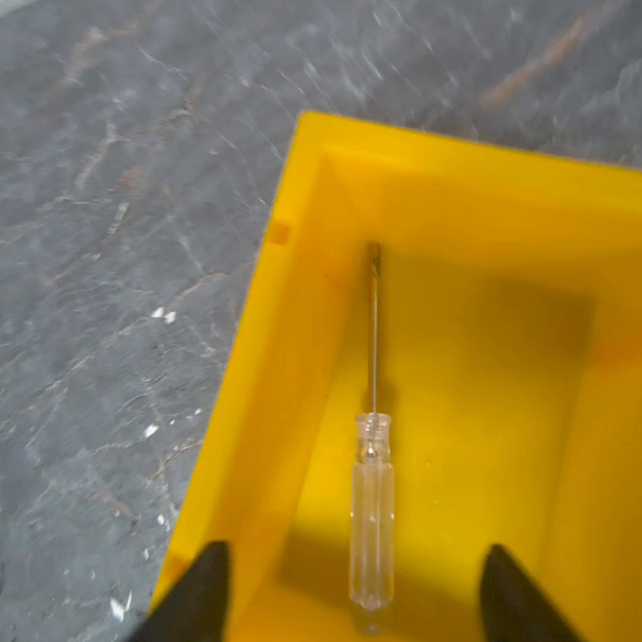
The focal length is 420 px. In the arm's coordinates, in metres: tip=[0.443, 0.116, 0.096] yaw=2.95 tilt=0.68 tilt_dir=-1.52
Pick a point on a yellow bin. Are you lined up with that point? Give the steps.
Yellow bin: pixel (525, 465)
Spot straight below the gripper: (409, 493)
Gap right in the picture ≈ 0.046 m
Gap up in the picture ≈ 0.012 m
Picture right, in the arm's axes = (cos(yaw), sin(yaw)) = (cos(2.95), sin(2.95)) = (-0.982, 0.190)
Picture up, in the arm's axes = (-sin(yaw), cos(yaw)) = (-0.190, -0.982)
Move = gap right · picture right + gap up · picture up = 0.046 · (-0.982, 0.190) + 0.012 · (-0.190, -0.982) = (-0.047, -0.003) m
Target = tip + move = (0.443, 0.116) + (-0.047, -0.003) = (0.396, 0.113) m
Distance to move = √((-0.047)² + (-0.003)²) = 0.047 m
Lined up (within 0.02 m)? 0.047 ≥ 0.02, so no
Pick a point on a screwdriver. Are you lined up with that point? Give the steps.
Screwdriver: pixel (371, 541)
Spot straight below the gripper: (409, 493)
Gap right in the picture ≈ -0.015 m
Gap up in the picture ≈ -0.017 m
Picture right, in the arm's axes = (cos(yaw), sin(yaw)) = (cos(2.95), sin(2.95)) = (-0.982, 0.190)
Picture up, in the arm's axes = (-sin(yaw), cos(yaw)) = (-0.190, -0.982)
Move = gap right · picture right + gap up · picture up = -0.015 · (-0.982, 0.190) + (-0.017) · (-0.190, -0.982) = (0.018, 0.014) m
Target = tip + move = (0.443, 0.116) + (0.018, 0.014) = (0.461, 0.130) m
Distance to move = √(0.018² + 0.014²) = 0.023 m
Lined up (within 0.02 m)? 0.023 ≥ 0.02, so no
